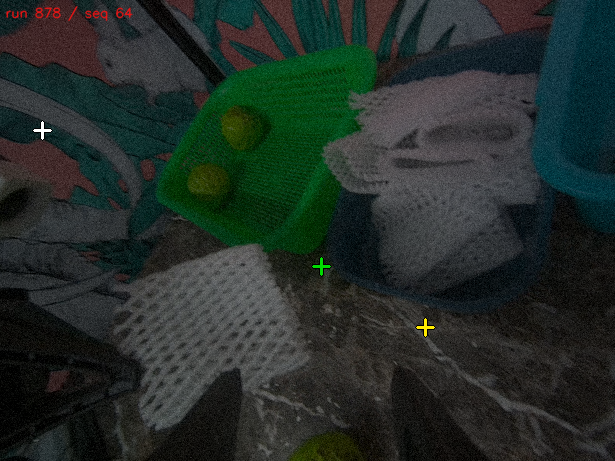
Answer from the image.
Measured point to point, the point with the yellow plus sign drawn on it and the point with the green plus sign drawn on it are 5.3 inches apart.
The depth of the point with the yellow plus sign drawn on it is 9.2 inches.
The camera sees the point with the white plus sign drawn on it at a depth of 19.0 inches.
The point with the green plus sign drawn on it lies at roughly 12.8 inches from the camera.
